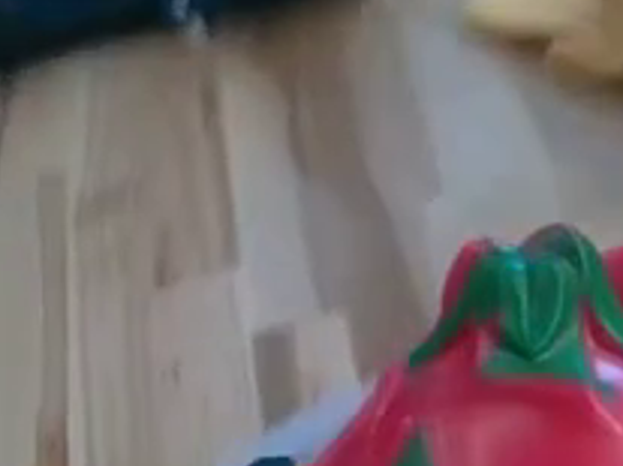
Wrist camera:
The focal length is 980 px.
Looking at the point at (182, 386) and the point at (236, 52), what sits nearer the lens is the point at (182, 386).
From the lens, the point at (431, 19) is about 54 centimeters away.
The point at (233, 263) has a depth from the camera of 47 centimeters.
